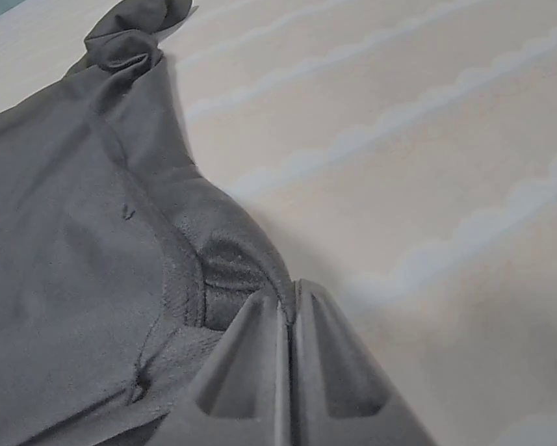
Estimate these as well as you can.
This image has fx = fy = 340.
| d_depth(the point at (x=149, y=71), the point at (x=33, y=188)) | 4 centimeters |
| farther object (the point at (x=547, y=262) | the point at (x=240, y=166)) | the point at (x=240, y=166) |
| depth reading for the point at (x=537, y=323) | 11 centimeters |
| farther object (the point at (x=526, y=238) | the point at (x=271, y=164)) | the point at (x=271, y=164) |
